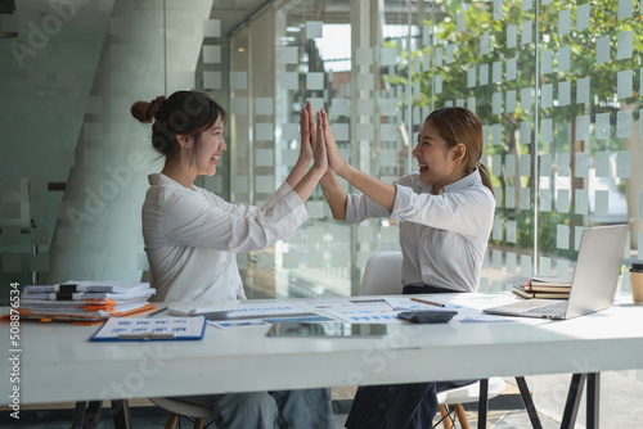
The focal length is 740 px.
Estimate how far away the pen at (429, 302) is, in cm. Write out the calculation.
Edge pixels: (410, 298), (445, 306)
Physical span parallel to the image plane ≈ 10.7 cm
Apparent span = √((445 − 410)² + (306 − 298)²) = 36 px
Distance = focal length × physical span / apparent span = 740 × 10.7 / 36 = 219.9 cm
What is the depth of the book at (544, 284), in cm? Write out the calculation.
Edge pixels: (523, 284), (571, 285)
Physical span parallel to the image plane ≈ 15.3 cm
Apparent span = √((571 − 523)² + (285 − 284)²) = 48 px
Distance = focal length × physical span / apparent span = 740 × 15.3 / 48 = 235.9 cm
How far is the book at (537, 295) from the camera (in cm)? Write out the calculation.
Edge pixels: (512, 291), (569, 297)
Physical span parallel to the image plane ≈ 17.9 cm
Apparent span = √((569 − 512)² + (297 − 291)²) = 57 px
Distance = focal length × physical span / apparent span = 740 × 17.9 / 57 = 232.4 cm
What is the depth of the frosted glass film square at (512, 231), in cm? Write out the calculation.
Edge pixels: (511, 220), (511, 242)
Physical span parallel to the image plane ≈ 11.8 cm
Apparent span = 242 − 220 = 22 px
Distance = focal length × physical span / apparent span = 740 × 11.8 / 22 = 396.9 cm
